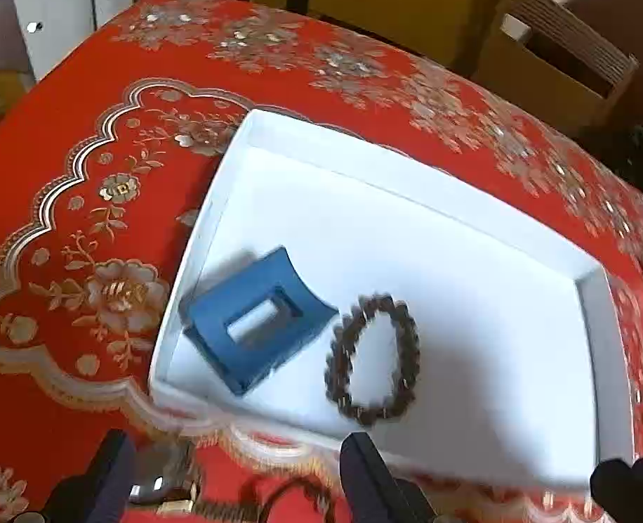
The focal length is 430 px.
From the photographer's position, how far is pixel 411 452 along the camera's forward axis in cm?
21.7

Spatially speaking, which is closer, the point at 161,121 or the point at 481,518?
the point at 481,518

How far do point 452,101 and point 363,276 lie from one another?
0.32 meters

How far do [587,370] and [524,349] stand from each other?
3.26 inches

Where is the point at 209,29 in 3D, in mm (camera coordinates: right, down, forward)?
(-107, -259, 416)

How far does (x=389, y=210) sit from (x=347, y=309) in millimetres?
98

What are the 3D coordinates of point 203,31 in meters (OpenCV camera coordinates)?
(-0.111, -0.252, 0.409)

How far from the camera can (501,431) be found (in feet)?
0.81

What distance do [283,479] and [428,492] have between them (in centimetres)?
8.5

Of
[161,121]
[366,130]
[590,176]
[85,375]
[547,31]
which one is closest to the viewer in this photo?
[85,375]

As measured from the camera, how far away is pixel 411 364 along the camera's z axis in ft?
0.80

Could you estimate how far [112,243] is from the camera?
233mm

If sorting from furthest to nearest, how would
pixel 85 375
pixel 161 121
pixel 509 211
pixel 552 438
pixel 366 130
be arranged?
pixel 366 130
pixel 509 211
pixel 161 121
pixel 552 438
pixel 85 375

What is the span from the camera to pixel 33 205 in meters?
0.23

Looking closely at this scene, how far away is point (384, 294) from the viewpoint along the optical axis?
0.889 feet

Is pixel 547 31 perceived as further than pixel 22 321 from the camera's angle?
Yes

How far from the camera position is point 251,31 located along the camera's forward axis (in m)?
0.43

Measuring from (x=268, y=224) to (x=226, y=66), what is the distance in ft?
0.65

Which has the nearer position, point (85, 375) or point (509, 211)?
point (85, 375)

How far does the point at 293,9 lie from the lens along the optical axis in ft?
2.98

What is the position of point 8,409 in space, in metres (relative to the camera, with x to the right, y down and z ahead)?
(-0.151, 0.068, 0.161)

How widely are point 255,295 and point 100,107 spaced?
21.8 cm

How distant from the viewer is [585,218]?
45.1cm
